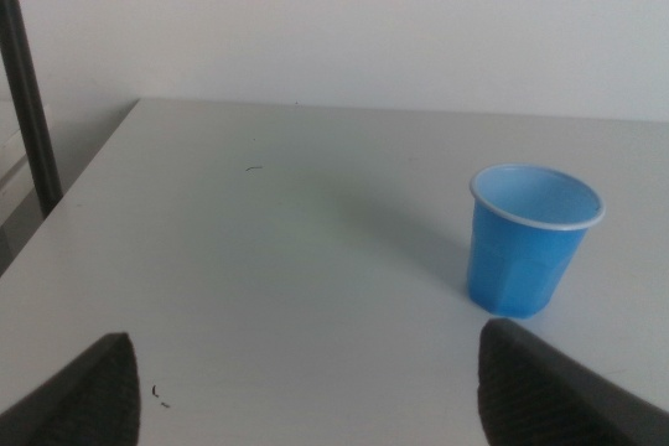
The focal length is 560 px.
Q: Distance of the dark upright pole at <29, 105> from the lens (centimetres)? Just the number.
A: 42.0
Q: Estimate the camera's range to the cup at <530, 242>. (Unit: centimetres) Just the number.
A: 31.4
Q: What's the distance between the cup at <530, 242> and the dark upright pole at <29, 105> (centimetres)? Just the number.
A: 35.9
